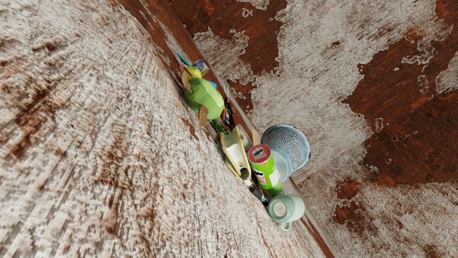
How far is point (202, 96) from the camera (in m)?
0.883
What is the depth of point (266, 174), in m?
0.994
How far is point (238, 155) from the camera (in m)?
0.912
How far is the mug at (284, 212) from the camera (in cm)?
101.4
